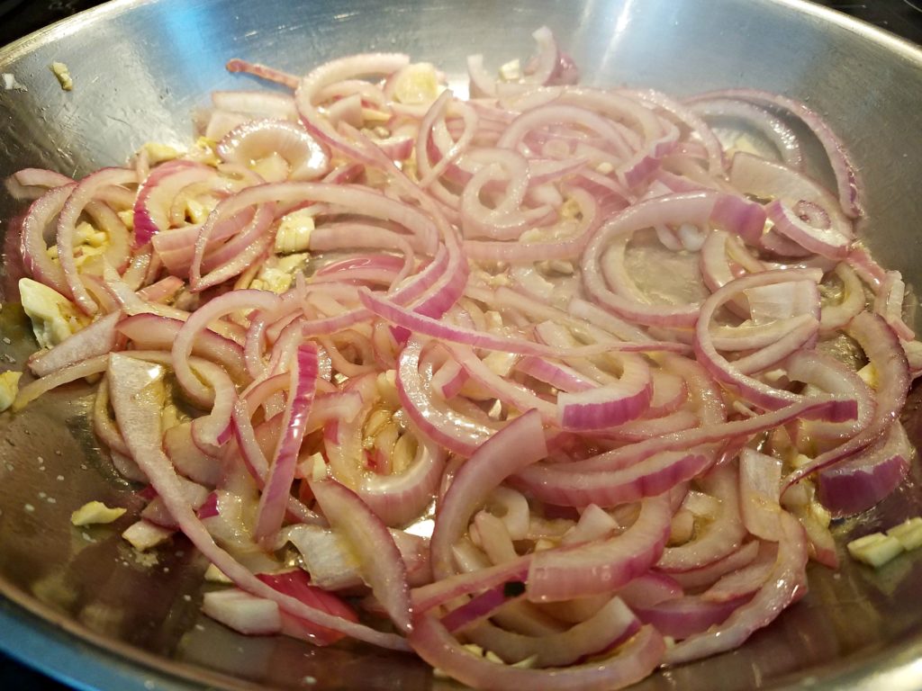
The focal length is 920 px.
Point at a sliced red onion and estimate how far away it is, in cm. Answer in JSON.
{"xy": [164, 479], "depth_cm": 18.5}
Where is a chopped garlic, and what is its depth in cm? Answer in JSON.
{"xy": [49, 312], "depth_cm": 21.0}
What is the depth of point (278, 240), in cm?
24.4
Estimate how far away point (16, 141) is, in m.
0.238
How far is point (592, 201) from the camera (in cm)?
24.8
